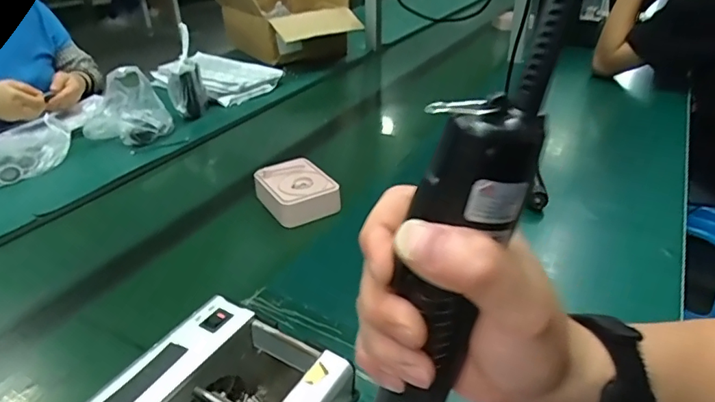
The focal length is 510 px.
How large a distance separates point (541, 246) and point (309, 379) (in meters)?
0.45

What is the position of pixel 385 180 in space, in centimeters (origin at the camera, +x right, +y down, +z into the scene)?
(6.1, -4.5, 108.3)

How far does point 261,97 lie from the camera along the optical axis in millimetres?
1201

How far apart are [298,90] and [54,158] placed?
1.995 feet

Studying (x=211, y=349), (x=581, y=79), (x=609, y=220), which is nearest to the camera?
(x=211, y=349)

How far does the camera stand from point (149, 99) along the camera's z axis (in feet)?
3.44

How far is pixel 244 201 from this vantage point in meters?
0.81

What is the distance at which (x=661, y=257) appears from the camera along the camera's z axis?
66.7 centimetres

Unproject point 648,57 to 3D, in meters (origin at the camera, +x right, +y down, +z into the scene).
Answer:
(0.692, -0.341, 1.205)

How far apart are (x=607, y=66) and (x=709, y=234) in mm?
506

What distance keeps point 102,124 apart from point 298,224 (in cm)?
48.8

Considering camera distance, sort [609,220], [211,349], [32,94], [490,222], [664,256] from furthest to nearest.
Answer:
1. [32,94]
2. [609,220]
3. [664,256]
4. [211,349]
5. [490,222]

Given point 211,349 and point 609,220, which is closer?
point 211,349

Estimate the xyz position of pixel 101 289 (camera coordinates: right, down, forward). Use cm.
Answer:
(-39.6, 13.7, 78.5)

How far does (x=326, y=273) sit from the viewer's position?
2.617ft

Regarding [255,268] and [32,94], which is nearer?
[255,268]

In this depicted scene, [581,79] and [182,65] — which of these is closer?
[182,65]

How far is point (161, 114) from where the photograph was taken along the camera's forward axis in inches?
39.69

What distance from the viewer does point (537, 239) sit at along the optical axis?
2.236 feet

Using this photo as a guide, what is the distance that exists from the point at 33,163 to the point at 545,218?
2.825 ft

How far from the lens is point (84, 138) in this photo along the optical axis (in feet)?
3.21

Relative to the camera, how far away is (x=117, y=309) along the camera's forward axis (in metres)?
0.80

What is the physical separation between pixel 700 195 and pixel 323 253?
1028 millimetres
